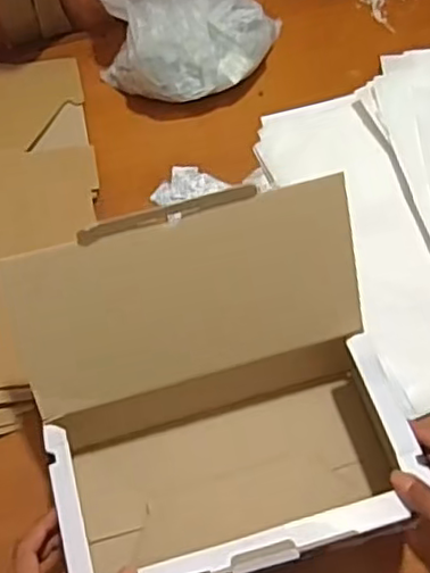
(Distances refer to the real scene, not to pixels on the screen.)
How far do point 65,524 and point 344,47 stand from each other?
0.653 meters

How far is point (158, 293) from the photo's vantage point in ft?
1.849

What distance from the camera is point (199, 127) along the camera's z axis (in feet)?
2.790

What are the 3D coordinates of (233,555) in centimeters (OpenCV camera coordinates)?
(1.3, 19.6, 54.7)

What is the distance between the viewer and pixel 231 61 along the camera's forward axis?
0.817m

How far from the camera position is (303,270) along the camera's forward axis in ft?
1.911

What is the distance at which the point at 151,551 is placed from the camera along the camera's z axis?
25.77 inches

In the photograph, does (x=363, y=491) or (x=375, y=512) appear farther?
(x=363, y=491)

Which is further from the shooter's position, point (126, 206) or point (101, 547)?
point (126, 206)

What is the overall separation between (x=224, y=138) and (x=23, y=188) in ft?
0.796

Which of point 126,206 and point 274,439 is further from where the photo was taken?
point 126,206

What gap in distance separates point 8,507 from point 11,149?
0.387 metres

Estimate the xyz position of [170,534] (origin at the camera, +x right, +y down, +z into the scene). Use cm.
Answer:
(-4.1, 22.1, 66.2)

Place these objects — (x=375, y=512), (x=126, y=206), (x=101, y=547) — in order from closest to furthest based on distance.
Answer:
1. (x=375, y=512)
2. (x=101, y=547)
3. (x=126, y=206)

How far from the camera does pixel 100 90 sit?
86.8cm

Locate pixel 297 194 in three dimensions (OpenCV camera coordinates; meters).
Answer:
(0.063, -0.072, 0.557)

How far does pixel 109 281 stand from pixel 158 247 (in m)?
0.046

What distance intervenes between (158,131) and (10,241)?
222mm

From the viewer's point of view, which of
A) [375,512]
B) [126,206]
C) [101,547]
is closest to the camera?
[375,512]

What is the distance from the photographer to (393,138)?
2.618 ft

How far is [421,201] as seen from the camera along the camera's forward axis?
30.75 inches

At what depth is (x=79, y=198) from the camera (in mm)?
802

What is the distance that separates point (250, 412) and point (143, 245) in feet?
0.787
